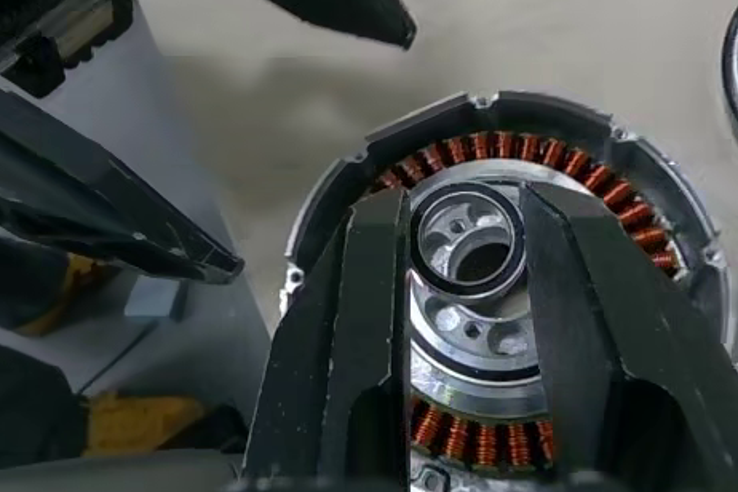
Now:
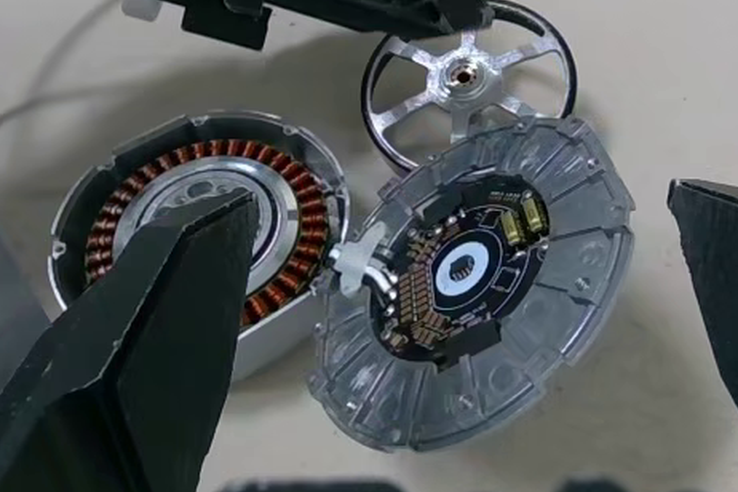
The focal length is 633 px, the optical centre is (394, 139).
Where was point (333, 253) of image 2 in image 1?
hidden
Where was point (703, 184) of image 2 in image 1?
on the gripper
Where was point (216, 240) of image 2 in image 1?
on the gripper
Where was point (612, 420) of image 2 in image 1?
out of view
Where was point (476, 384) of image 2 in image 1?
out of view
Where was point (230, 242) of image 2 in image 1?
on the gripper
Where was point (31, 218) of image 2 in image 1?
[254, 195]
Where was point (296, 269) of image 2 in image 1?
hidden
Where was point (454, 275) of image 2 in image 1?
out of view
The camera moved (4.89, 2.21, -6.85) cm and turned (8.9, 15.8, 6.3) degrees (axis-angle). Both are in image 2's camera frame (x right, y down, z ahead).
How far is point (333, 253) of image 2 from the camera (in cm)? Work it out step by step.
In image 1: hidden, so can't triangulate
Estimated depth ≈ 18.5 cm
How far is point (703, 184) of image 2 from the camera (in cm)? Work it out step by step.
In image 1: it moves with the camera, so can't triangulate
Estimated depth ≈ 9.5 cm
